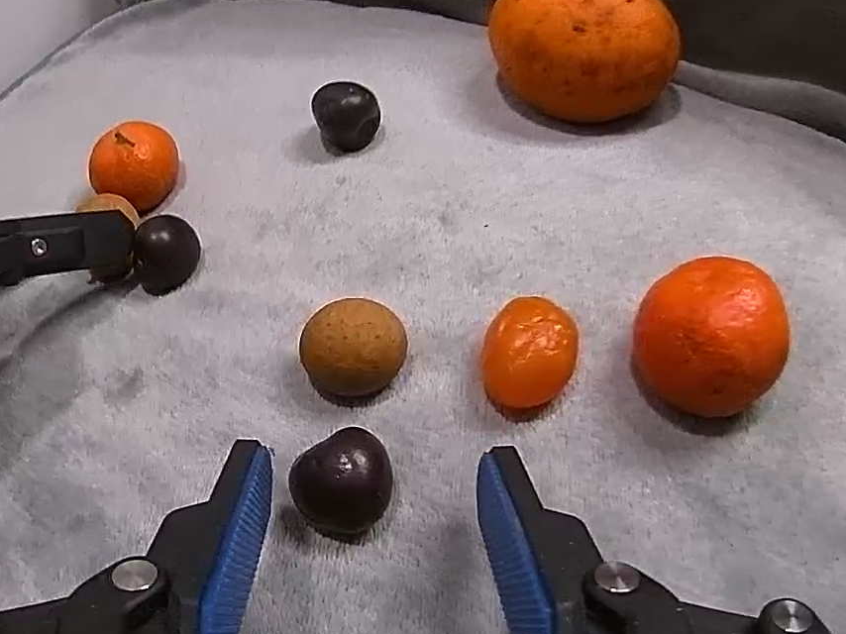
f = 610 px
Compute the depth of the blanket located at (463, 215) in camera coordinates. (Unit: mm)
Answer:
194
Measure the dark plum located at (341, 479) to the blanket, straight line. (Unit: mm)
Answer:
101
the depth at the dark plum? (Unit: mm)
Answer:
127
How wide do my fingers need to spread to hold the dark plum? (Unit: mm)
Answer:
25
